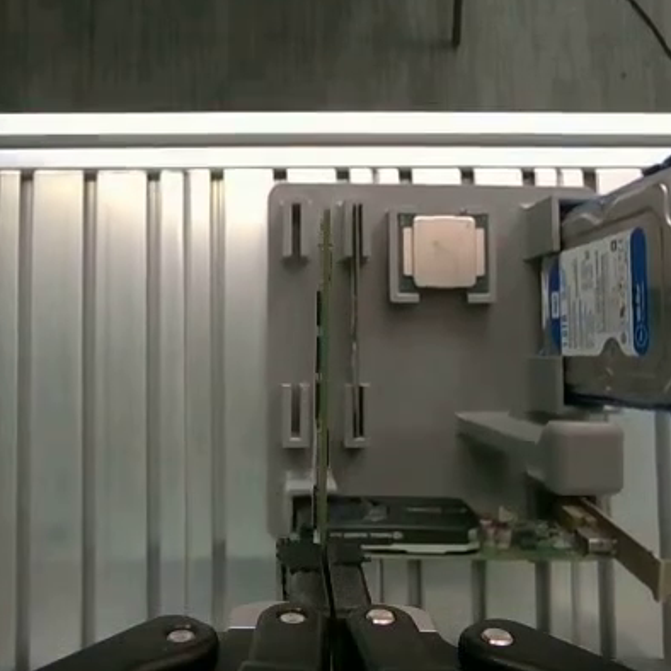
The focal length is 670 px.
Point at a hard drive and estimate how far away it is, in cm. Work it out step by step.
Pixel: (642, 314)
Edges: (648, 176), (648, 406)
Span in pixels = 406 - 176 = 230 px
True span ≈ 10.4 cm
Depth = focal length * true span / span in pixels = 670 * 10.4 / 230 = 30.3 cm
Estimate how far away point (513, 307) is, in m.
0.416
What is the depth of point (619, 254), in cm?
32.2
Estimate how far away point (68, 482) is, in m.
0.407
